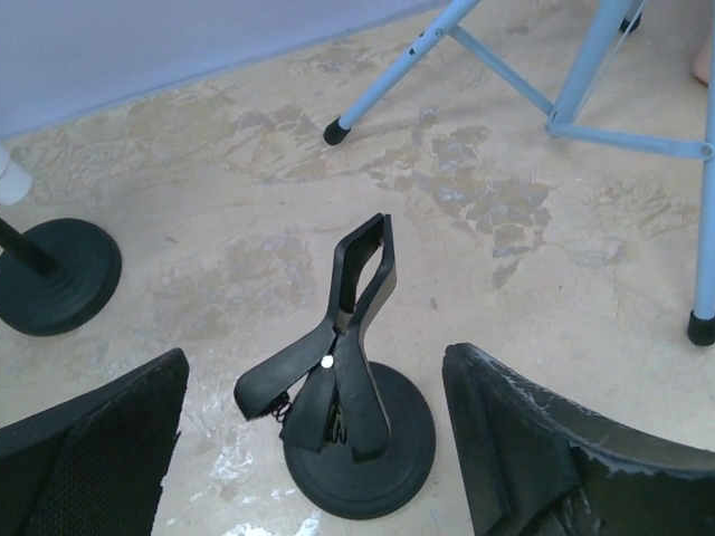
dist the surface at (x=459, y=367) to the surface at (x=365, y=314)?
about 0.035 m
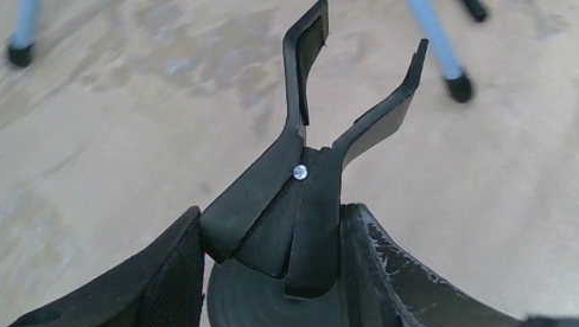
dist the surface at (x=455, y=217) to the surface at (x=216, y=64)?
about 0.216 m
